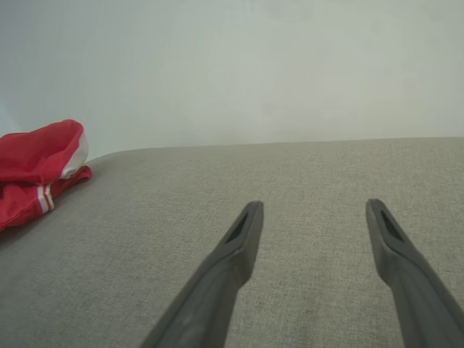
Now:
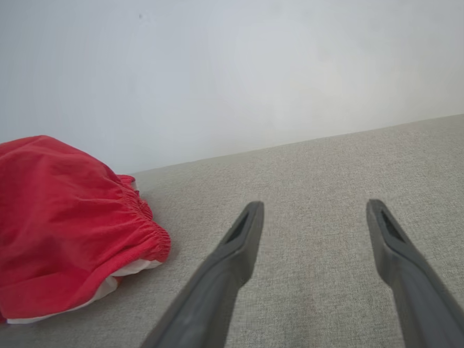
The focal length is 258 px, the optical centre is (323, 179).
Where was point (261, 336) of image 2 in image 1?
[375, 321]
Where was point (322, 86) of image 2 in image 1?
[414, 86]
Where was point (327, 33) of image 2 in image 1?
[430, 32]
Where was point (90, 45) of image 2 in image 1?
[204, 25]
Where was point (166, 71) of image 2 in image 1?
[266, 55]
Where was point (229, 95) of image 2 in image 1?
[319, 85]
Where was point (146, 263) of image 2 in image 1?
hidden
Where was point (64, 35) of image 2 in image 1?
[183, 12]
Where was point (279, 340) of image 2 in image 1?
[395, 329]
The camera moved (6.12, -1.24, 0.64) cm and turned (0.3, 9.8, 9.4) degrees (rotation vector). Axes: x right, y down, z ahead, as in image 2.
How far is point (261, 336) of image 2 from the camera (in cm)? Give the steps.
In image 1: (375, 321)
Lens distortion: small
Without the rotation = (375, 321) rotated by (-0.3, -9.8, -9.4) degrees = (352, 312)
Shift in x = 352 − 261 = 91 px
Pixels from centre = 352 − 323 = 29 px
Depth = (focal length × move right − pixels from centre × move ahead) ÷ shift = (258 × 6.12 − 29 × 0.64) ÷ 91 = (1578.96 − 18.56) ÷ 91 = 1560.4 ÷ 91 = 17.1 cm
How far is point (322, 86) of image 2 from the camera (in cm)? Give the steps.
In image 1: (414, 86)
Lens distortion: small
Without the rotation = (414, 86) rotated by (-0.3, -9.8, -9.4) degrees = (351, 82)
Shift in x = 351 − 322 = 29 px
Pixels from centre = 351 − 323 = 28 px
Depth = (focal length × move right − pixels from centre × move ahead) ÷ shift = (258 × 6.12 − 28 × 0.64) ÷ 29 = (1578.96 − 17.92) ÷ 29 = 1561.04 ÷ 29 = 53.8 cm
